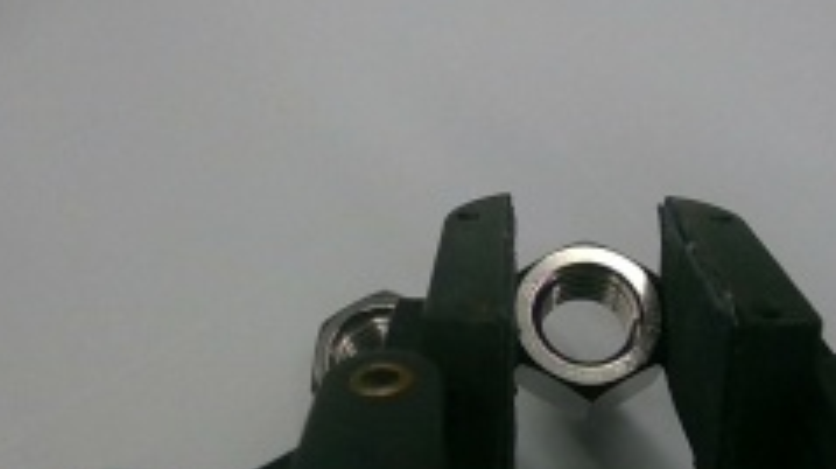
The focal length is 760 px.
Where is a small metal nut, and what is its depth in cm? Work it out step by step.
Position in the image: (582, 274)
Edge pixels: (587, 246), (587, 411)
Size in pixels = 411 - 246 = 165 px
Actual size ~ 2.0 cm
Depth = focal length * actual size / size in pixels = 760 * 2.0 / 165 = 9.2 cm
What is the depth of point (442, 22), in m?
0.179
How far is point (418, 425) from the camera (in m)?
0.060
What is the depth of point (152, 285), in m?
0.144
